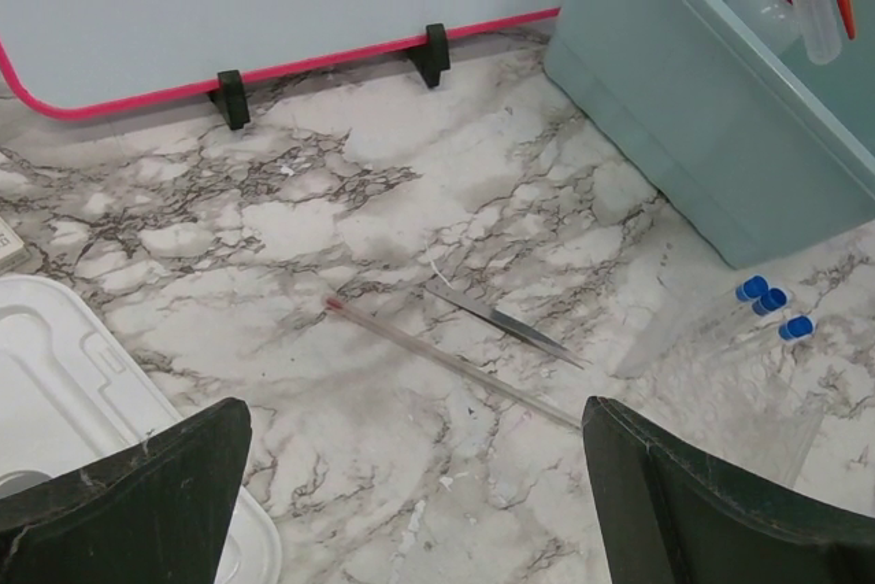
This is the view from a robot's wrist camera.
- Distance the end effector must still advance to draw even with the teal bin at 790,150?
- The teal bin at 790,150 is 247 millimetres ahead.
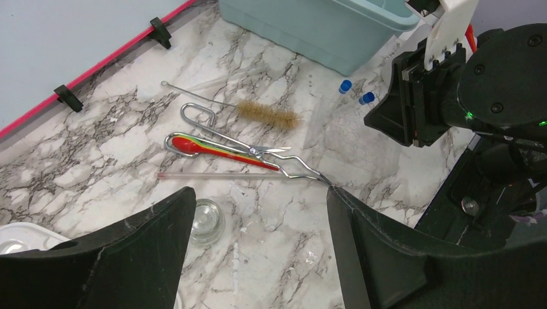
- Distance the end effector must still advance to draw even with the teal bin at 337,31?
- The teal bin at 337,31 is 296 millimetres ahead.
